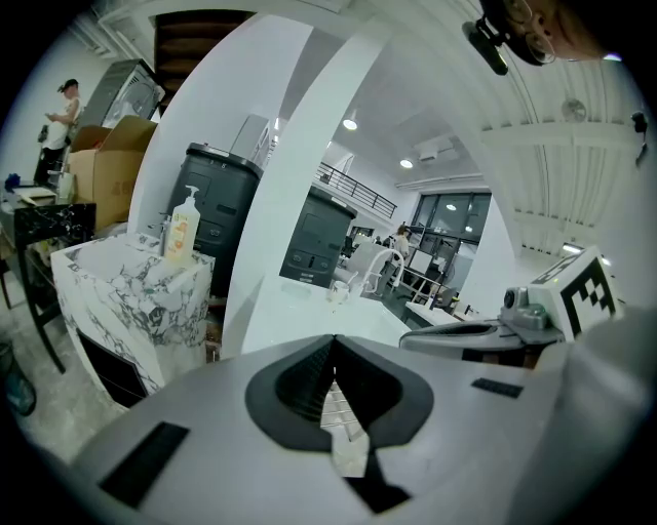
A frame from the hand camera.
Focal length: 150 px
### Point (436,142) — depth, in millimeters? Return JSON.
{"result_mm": 3753}

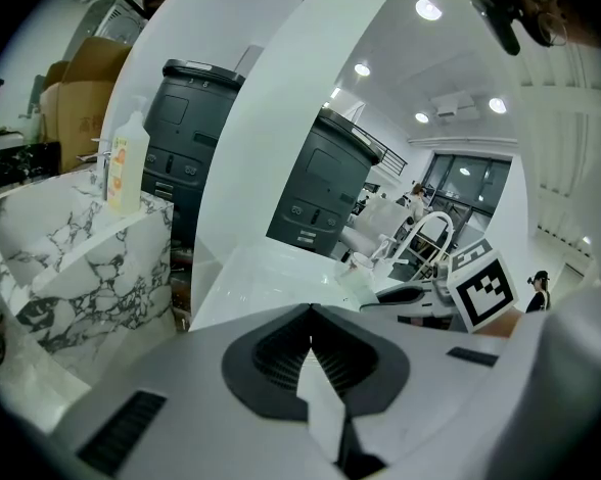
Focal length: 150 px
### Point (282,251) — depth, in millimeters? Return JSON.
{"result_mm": 450}

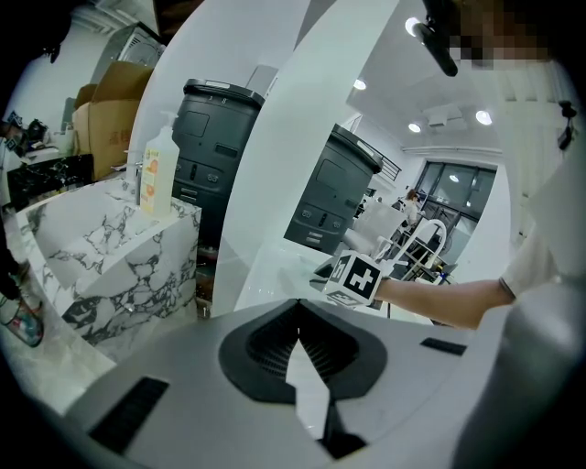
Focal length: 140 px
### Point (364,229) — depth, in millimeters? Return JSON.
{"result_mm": 1432}

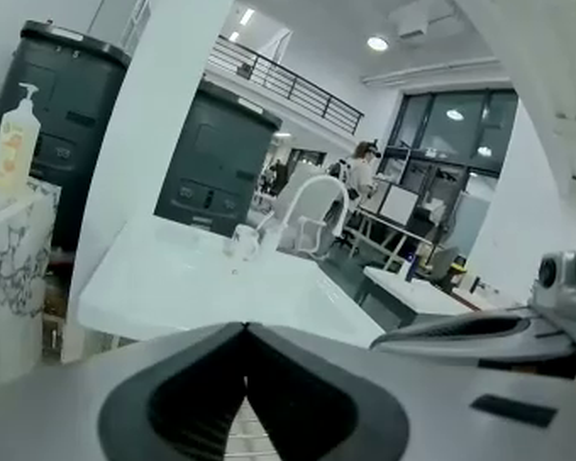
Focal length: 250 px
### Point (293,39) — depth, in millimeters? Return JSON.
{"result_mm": 5708}

